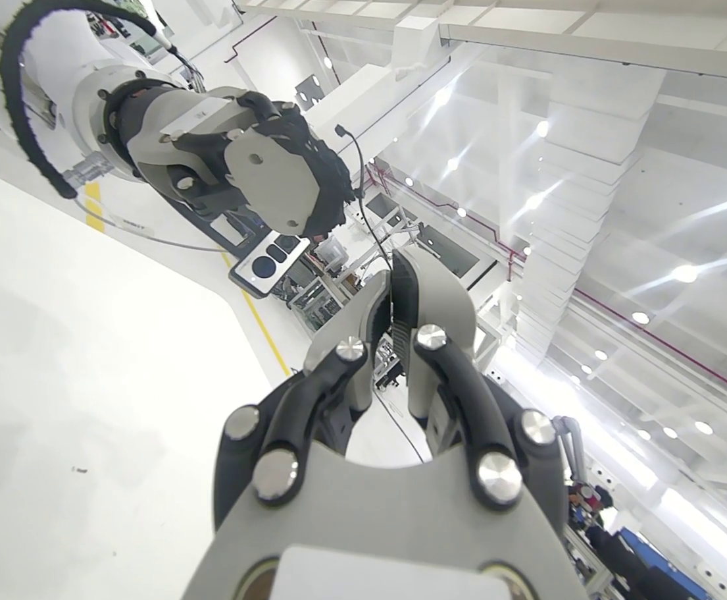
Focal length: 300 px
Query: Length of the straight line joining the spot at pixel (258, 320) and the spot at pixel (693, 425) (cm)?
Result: 702.5 centimetres.
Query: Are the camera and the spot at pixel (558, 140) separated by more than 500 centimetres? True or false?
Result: False.
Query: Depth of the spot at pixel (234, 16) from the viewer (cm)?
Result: 532.8 centimetres.
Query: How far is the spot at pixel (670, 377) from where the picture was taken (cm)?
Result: 428.0 centimetres.
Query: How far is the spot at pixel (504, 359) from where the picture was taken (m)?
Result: 7.018 metres.
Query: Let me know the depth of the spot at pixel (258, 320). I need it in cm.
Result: 311.0 centimetres.
